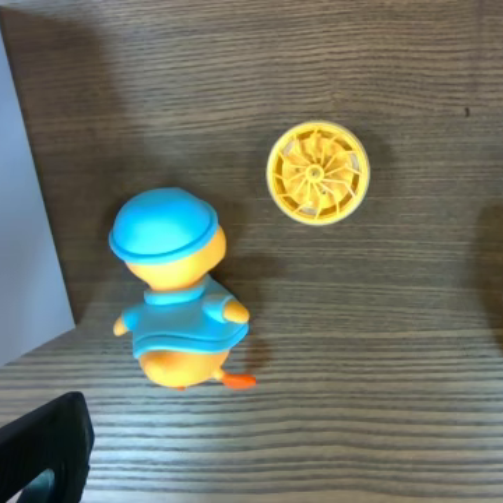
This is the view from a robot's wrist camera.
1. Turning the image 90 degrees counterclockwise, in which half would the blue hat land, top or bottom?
Bottom
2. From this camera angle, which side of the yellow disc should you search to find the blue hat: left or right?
Left
